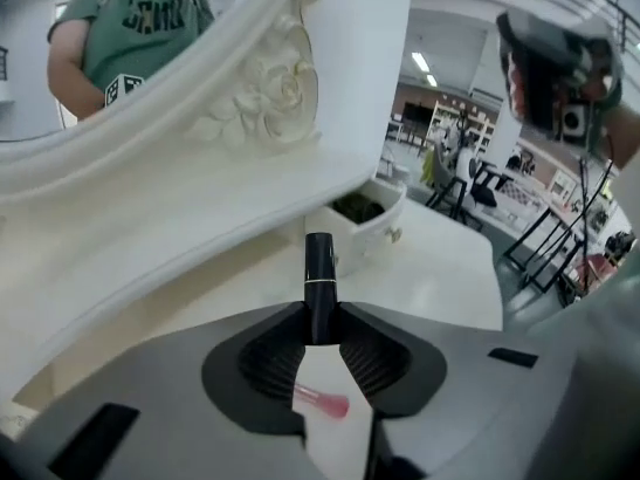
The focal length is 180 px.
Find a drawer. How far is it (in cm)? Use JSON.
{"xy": [383, 224], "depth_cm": 20.8}
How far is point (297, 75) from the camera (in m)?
0.224
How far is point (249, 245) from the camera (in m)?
0.234
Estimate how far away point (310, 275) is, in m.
0.110
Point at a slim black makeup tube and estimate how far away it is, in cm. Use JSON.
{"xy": [318, 266], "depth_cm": 11.2}
